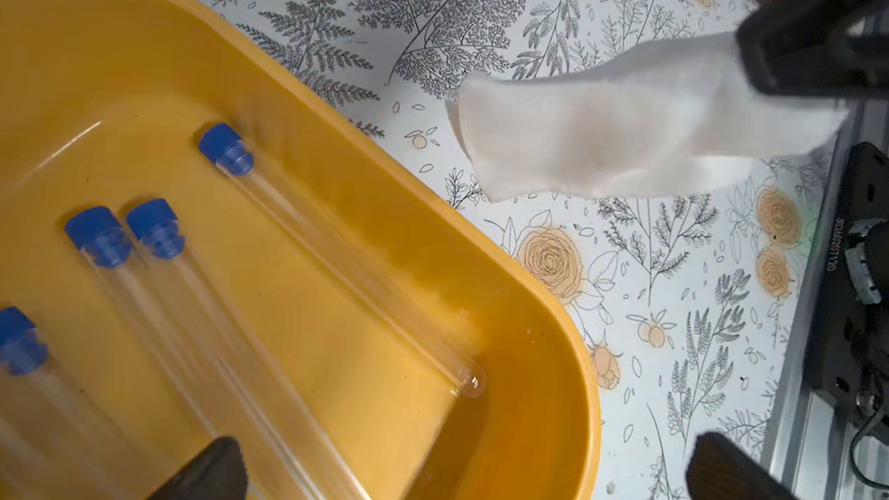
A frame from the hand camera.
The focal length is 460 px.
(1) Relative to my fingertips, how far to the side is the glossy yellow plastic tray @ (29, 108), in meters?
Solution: Best guess: 0.161 meters to the left.
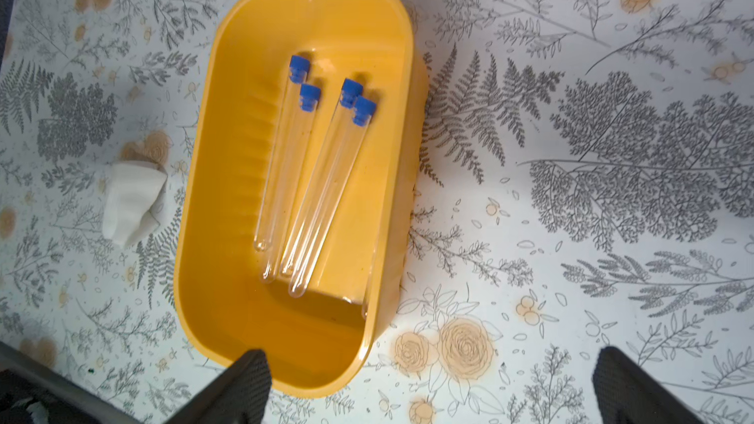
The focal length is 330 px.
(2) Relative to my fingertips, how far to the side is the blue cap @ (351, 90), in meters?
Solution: Best guess: 0.063 meters to the left.
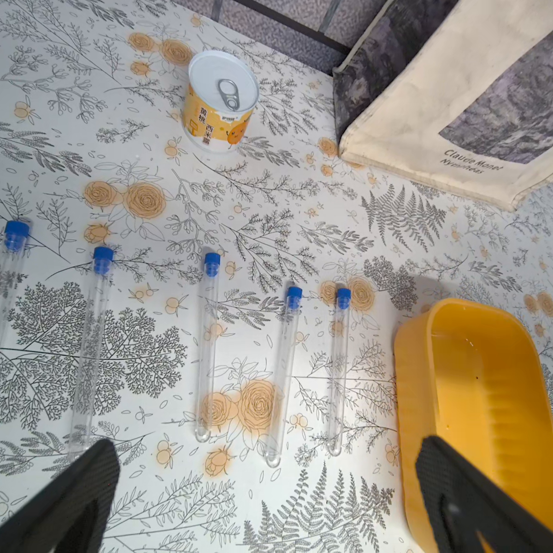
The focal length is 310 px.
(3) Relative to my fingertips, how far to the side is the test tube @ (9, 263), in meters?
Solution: Best guess: 0.212 meters to the left.
